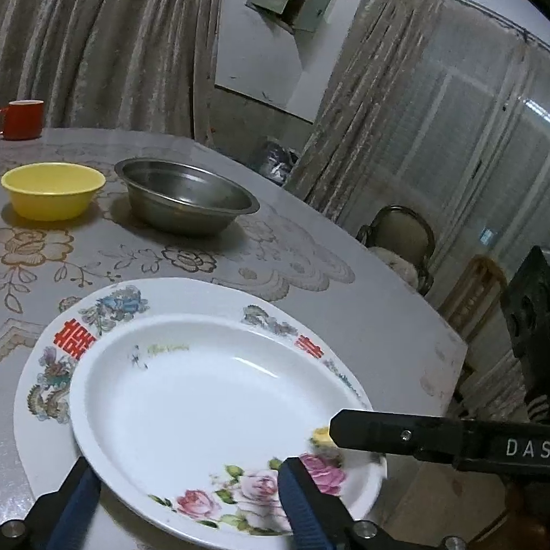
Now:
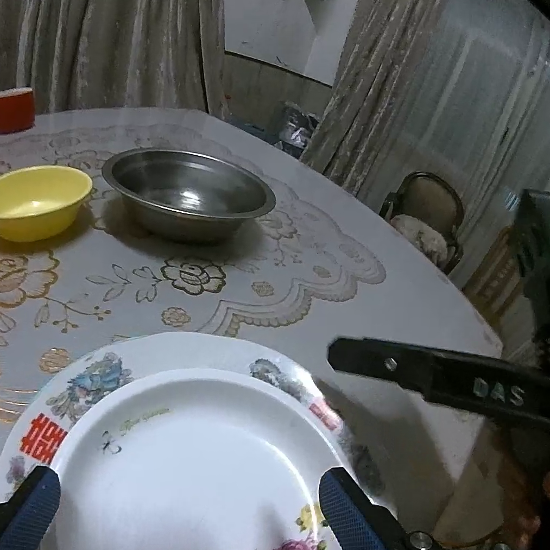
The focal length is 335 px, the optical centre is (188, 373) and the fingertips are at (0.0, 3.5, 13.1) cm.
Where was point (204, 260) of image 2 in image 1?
[197, 249]
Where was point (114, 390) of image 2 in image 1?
[134, 313]
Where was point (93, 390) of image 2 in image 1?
[117, 310]
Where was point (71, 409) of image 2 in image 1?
[99, 320]
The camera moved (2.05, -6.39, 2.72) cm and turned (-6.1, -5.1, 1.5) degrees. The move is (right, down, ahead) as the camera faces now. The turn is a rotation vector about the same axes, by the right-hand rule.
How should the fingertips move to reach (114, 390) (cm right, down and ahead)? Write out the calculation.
In image 1: (134, 313)
Lens distortion: small
With the camera's turn undone = (134, 313) rotated by (6.1, 5.1, -1.5) degrees = (161, 277)
Shift in y = 277 − 390 = -113 px
Pixels from centre = 277 − 373 = -96 px
Depth = (focal length × move down − pixels from centre × move ahead) ÷ shift = (335 × (-6.39) − (-96) × 2.72) ÷ (-113) = (-2140.65 − (-261.12)) ÷ (-113) = -1879.53 ÷ (-113) = 16.6 cm
Right of the camera = (x − centre x) × depth ÷ focal length = (114 − 188) × 16.6 ÷ 335 = -3.7 cm
Down from the camera = (y − centre y) × depth ÷ focal length = (390 − 373) × 16.6 ÷ 335 = 0.8 cm
Offset = (right, down, depth) − fingertips = (-3.7, 0.8, 16.6) − (0.0, 3.5, 13.1) = (-3.7, -2.7, 3.5) cm
If I closed now, would that point be between the fingertips? no
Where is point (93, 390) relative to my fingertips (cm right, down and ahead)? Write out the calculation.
In image 1: (117, 310)
Lens distortion: small
With the camera's turn undone = (117, 310) rotated by (6.1, 5.1, -1.5) degrees = (144, 275)
Shift in y = 275 − 390 = -115 px
Pixels from centre = 275 − 373 = -98 px
Depth = (focal length × move down − pixels from centre × move ahead) ÷ shift = (335 × (-6.39) − (-98) × 2.72) ÷ (-115) = (-2140.65 − (-266.56)) ÷ (-115) = -1874.09 ÷ (-115) = 16.3 cm
Right of the camera ≈ -4.8 cm
Down from the camera ≈ 0.9 cm
Offset = (right, down, depth) − fingertips = (-4.8, 0.9, 16.3) − (0.0, 3.5, 13.1) = (-4.8, -2.6, 3.2) cm
If I closed now, would that point be between the fingertips? no
